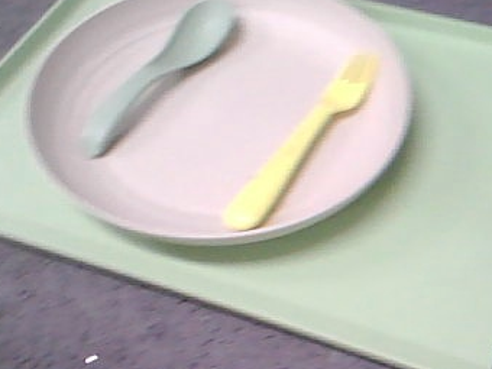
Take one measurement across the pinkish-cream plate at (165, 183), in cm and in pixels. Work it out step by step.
Physical size ≈ 22.0 cm
Edge pixels: (29, 110), (408, 110)
Size in the image = 408 − 29 = 379 px
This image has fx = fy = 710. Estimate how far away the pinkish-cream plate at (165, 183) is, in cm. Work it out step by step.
Depth = focal length × physical size / size in the image = 710 × 22.0 / 379 = 41.2 cm
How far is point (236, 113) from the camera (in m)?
0.45
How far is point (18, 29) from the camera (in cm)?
50.2
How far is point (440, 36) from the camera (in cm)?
49.2
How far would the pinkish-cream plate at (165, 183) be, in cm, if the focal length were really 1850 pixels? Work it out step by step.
Depth = focal length × physical size / size in the image = 1850 × 22.0 / 379 = 107.4 cm
